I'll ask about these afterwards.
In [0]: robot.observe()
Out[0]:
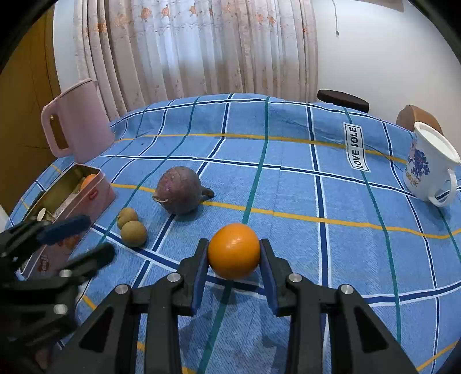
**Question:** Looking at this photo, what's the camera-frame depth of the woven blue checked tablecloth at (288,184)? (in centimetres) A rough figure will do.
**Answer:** 20 cm

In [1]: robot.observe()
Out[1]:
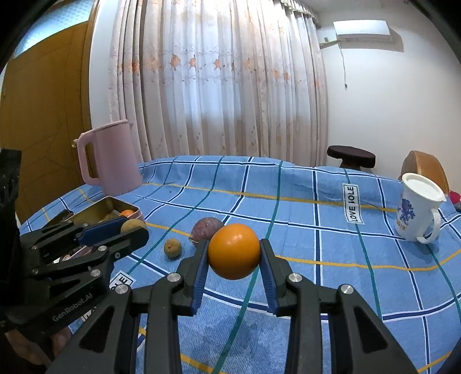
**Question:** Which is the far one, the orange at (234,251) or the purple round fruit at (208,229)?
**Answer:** the purple round fruit

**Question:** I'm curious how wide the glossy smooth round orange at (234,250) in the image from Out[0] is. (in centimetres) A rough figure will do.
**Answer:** 3 cm

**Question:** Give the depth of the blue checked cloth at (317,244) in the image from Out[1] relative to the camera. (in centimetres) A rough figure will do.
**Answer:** 23 cm

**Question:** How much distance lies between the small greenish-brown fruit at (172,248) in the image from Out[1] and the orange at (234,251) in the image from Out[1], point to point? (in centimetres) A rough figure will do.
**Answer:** 15 cm

